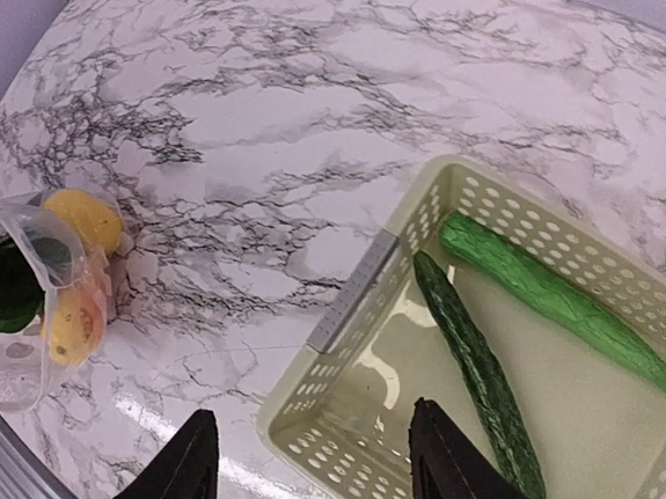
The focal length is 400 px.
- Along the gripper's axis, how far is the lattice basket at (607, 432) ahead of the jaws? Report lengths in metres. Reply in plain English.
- The along-axis distance from the fingertips to the lattice basket at (607, 432) works out to 0.061 meters.
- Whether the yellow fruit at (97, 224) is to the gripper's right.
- no
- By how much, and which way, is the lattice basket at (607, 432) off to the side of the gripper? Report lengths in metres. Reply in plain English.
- To line the gripper up with the lattice basket at (607, 432), it needs to move 0.227 meters right.
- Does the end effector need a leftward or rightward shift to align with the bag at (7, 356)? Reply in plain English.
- Compared with the jaws, the bag at (7, 356) is off to the left.
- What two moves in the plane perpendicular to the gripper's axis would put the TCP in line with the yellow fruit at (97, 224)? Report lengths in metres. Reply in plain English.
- In the tool frame, pointing the fingers straight at the yellow fruit at (97, 224) calls for a shift of 0.193 meters left and 0.058 meters down.
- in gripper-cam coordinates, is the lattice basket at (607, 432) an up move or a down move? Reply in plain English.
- Per the wrist feed, pointing the jaws at the lattice basket at (607, 432) needs a move down.
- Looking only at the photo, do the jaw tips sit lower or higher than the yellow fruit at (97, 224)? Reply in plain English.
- The jaw tips are lower in the photo.
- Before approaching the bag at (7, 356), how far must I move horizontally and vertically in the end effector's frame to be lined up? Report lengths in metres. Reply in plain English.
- The alignment correction needed for the bag at (7, 356) in the gripper's own frame is 0.242 meters left and 0.116 meters down.
